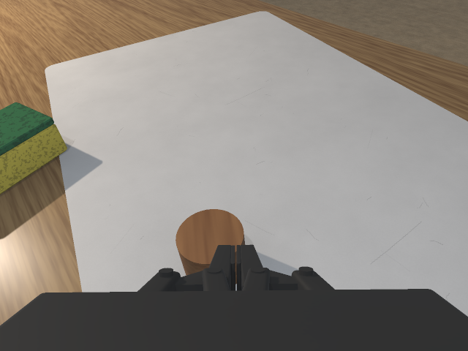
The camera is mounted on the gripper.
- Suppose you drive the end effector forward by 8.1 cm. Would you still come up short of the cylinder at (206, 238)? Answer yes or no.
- No.
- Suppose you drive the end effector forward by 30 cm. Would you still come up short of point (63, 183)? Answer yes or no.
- No.
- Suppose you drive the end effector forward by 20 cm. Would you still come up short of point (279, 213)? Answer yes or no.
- No.
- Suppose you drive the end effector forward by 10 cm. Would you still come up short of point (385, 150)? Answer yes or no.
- Yes.
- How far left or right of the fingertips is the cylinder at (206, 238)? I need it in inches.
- Left: 0.6 in.
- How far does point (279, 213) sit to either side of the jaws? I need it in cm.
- Right: 3.1 cm.
